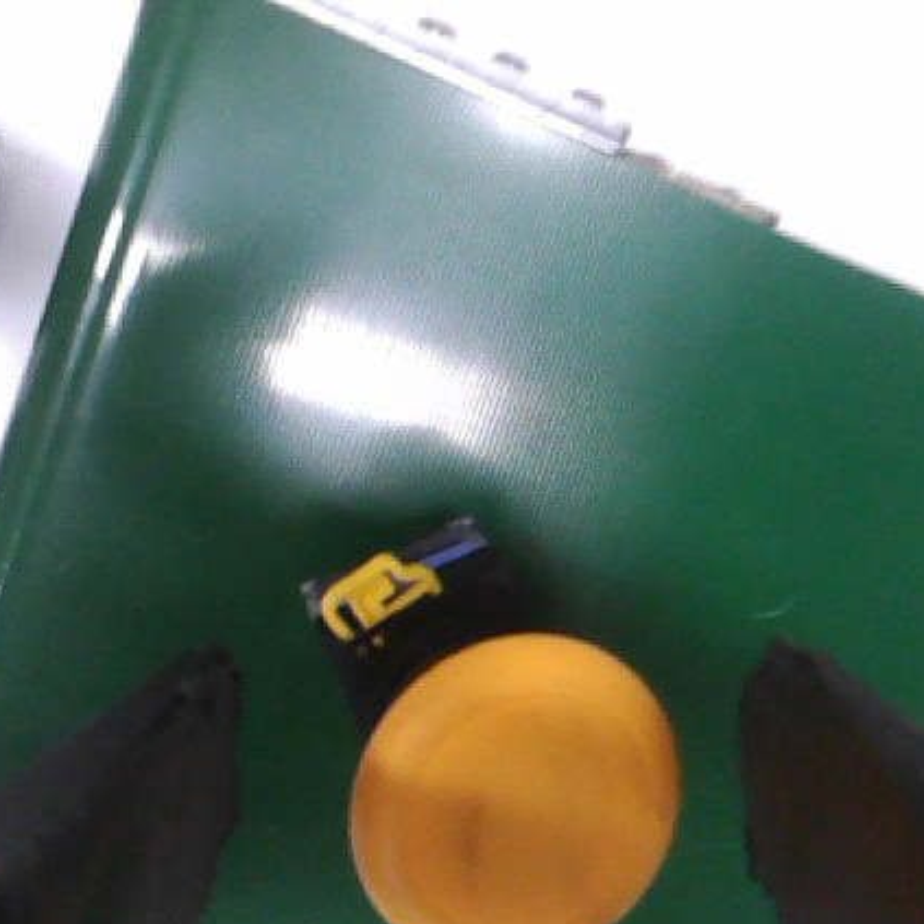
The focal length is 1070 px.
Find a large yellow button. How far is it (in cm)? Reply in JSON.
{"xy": [518, 780], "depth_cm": 13.8}
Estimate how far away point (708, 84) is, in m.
0.255
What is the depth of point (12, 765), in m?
0.174
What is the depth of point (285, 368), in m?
0.175
